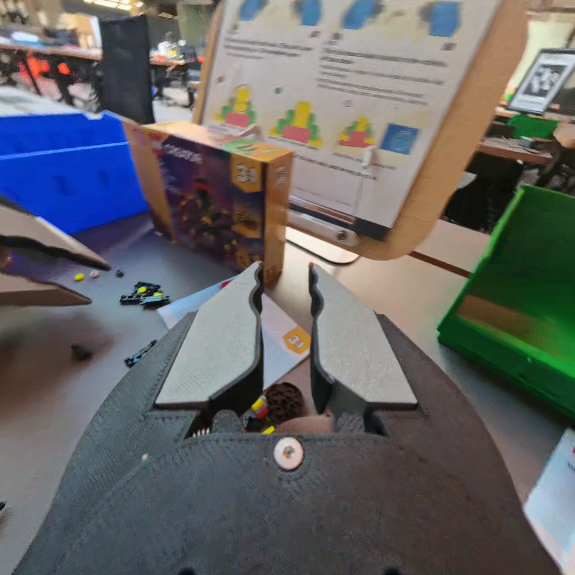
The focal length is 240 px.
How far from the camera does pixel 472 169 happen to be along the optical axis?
52.80 inches

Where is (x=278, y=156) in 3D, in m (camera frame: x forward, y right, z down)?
(0.210, -0.007, -0.114)

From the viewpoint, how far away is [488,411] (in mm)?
204

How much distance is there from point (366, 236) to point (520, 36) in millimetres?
192

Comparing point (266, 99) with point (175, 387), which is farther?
point (266, 99)

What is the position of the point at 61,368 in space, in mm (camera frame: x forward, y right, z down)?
(201, -188, 67)

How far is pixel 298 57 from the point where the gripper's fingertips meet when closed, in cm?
26.4

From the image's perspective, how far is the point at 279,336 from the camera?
0.788ft

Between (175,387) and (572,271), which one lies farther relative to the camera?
(572,271)

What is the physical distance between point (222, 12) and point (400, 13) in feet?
0.694

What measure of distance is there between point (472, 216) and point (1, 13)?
7.613 metres

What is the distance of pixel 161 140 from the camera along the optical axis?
0.246 m

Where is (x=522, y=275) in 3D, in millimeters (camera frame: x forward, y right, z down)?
(355, 345, -18)

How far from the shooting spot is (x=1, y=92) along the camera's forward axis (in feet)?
3.819

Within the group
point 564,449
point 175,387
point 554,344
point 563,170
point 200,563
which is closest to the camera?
point 200,563

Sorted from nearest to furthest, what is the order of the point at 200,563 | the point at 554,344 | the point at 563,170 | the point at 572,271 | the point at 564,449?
1. the point at 200,563
2. the point at 564,449
3. the point at 554,344
4. the point at 572,271
5. the point at 563,170

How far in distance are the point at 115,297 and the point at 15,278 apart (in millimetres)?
85

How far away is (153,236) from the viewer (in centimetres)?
34.9

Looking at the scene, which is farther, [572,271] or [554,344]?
[572,271]

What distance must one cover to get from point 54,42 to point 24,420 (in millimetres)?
5439

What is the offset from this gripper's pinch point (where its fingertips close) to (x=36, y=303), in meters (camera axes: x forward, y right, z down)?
(0.037, -0.196, 0.027)

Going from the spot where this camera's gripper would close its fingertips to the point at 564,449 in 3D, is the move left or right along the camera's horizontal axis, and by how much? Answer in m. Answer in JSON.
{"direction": "right", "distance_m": 0.212}

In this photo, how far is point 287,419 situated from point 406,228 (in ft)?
0.698

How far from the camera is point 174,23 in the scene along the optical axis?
15.914ft

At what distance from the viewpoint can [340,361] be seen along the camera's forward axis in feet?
0.244

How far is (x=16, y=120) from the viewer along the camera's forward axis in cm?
36.9

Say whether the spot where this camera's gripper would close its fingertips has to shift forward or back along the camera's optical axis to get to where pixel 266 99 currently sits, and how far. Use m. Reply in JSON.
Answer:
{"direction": "forward", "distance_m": 0.135}
